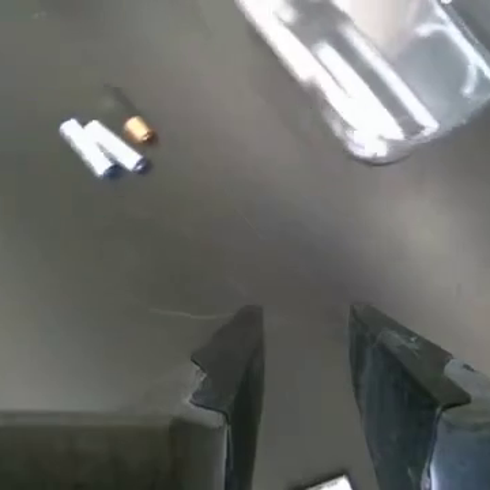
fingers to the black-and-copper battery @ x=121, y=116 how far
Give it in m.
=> 0.225m
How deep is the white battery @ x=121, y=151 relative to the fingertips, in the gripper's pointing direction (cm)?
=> 18.2cm
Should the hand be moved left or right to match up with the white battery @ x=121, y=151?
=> left
